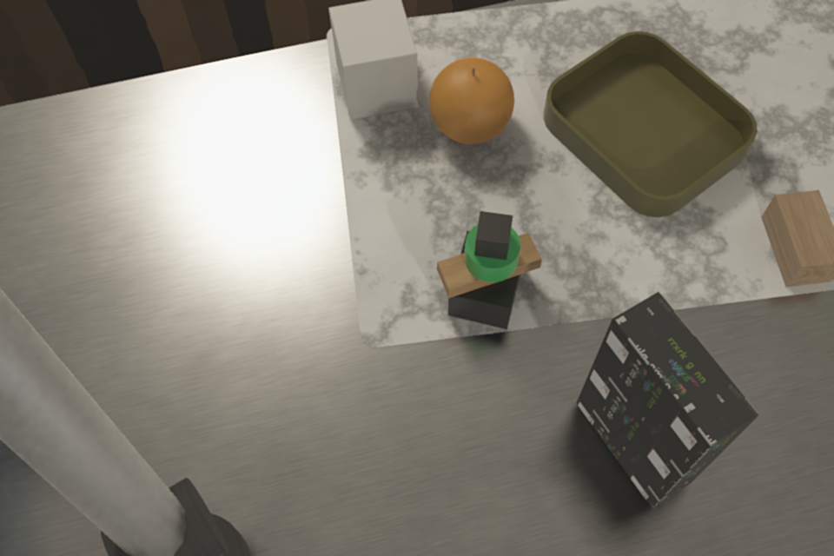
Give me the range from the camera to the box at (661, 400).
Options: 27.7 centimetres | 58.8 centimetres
58.8 centimetres
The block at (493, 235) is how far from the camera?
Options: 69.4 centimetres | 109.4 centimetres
69.4 centimetres
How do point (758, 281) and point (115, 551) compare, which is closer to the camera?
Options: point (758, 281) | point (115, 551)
point (115, 551)
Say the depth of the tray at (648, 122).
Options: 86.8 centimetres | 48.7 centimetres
86.8 centimetres
